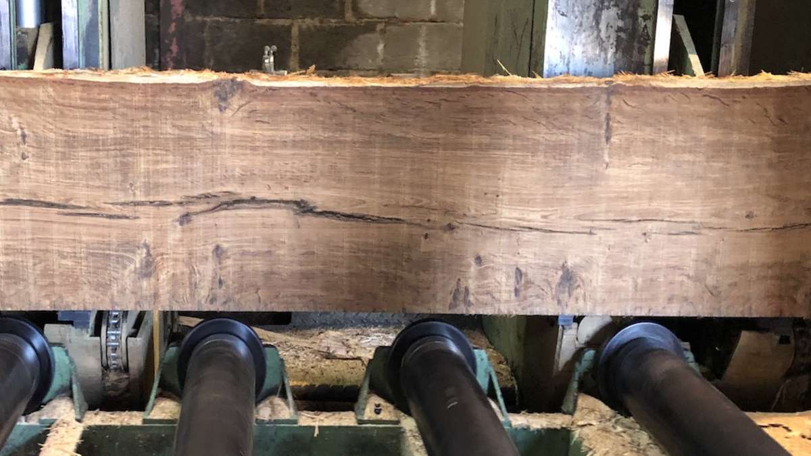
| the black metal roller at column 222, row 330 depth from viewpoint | 239 cm. |
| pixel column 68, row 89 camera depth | 221 cm. |
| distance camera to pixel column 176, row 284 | 229 cm. |
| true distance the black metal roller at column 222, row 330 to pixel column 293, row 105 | 50 cm. |
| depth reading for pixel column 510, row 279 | 233 cm. |
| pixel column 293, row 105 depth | 224 cm. |
